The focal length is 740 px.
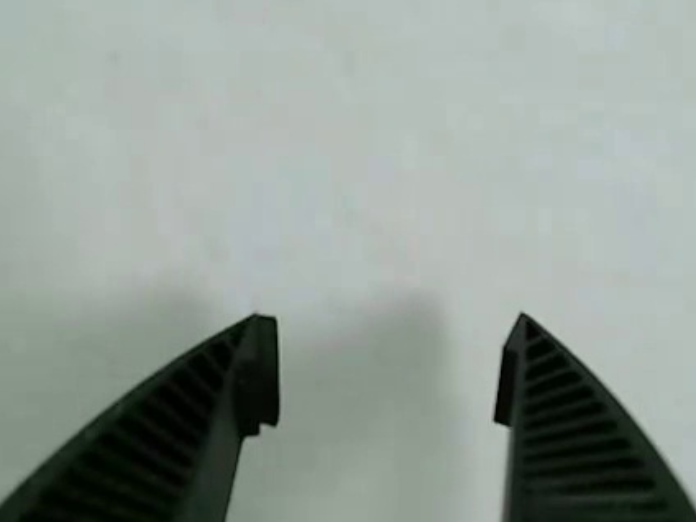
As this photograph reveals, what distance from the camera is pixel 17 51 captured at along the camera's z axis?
17.5cm

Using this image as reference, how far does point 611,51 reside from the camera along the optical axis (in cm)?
18.1

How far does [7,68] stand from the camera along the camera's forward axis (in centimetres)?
17.5

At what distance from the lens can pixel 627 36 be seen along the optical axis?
0.182 metres

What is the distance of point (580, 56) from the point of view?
0.181m

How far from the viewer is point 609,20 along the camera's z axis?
181 mm
